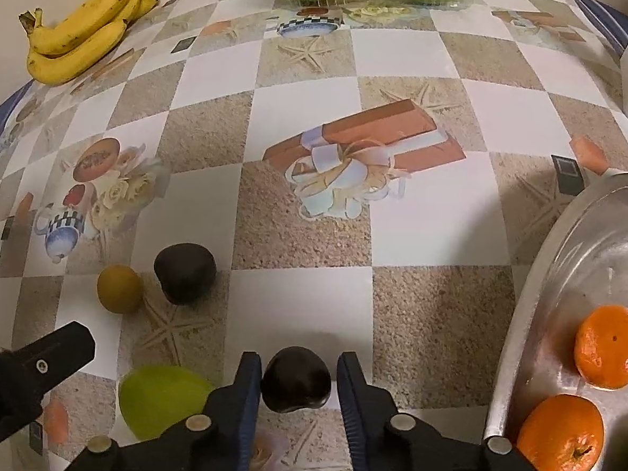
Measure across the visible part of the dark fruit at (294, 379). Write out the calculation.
Real size ~ 2.4 cm
Edge pixels: (290, 346), (299, 408)
Size in pixels = sqrt((299 - 290)**2 + (408 - 346)**2) = 63 px
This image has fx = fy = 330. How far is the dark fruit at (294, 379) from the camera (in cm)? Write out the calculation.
Depth = focal length * real size / size in pixels = 330 * 2.4 / 63 = 12.6 cm
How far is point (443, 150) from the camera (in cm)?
14.7
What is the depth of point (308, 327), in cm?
14.0
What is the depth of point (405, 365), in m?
0.126
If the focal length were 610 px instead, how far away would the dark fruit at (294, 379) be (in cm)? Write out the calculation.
Depth = focal length * real size / size in pixels = 610 * 2.4 / 63 = 23.2 cm
